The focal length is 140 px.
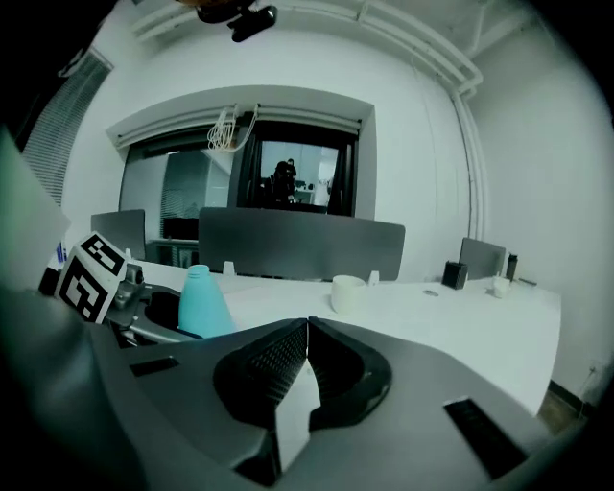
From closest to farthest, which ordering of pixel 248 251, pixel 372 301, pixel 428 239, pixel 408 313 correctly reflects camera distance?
pixel 408 313
pixel 372 301
pixel 248 251
pixel 428 239

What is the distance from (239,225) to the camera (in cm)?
47.0

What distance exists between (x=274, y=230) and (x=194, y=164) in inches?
41.05

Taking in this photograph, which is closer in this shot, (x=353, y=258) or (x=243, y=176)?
(x=353, y=258)

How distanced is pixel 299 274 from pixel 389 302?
0.309 m

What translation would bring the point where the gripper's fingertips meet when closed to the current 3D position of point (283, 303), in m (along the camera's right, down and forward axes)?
(-0.059, 0.095, 0.253)

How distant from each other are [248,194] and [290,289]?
777mm

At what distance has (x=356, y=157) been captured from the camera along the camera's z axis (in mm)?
871

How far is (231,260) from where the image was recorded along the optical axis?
0.487 metres

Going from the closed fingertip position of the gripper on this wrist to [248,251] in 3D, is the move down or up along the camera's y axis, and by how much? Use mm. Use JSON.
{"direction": "up", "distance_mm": 35}

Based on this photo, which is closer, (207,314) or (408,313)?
(207,314)

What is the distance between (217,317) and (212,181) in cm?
108.6

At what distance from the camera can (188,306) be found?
142 mm

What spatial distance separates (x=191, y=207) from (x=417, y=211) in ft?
5.099

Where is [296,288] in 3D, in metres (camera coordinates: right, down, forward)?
(-0.039, 0.135, 0.458)

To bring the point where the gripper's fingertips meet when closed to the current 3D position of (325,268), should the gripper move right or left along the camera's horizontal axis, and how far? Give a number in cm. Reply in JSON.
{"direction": "right", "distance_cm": 6.7}

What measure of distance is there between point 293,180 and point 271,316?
1027mm

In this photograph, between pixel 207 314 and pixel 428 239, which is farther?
pixel 428 239

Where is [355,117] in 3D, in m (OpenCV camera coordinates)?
(0.308, -0.858, 0.751)

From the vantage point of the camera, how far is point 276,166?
103.5 centimetres

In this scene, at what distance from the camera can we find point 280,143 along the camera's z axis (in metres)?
1.009

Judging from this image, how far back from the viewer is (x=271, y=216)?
473mm

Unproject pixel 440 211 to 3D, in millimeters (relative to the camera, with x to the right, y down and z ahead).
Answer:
(883, -236, 761)

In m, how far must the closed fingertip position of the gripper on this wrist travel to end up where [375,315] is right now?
0.296

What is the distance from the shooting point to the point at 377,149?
2.131 ft

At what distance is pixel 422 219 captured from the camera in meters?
0.738

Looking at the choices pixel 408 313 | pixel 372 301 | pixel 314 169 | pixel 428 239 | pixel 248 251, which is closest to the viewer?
pixel 408 313
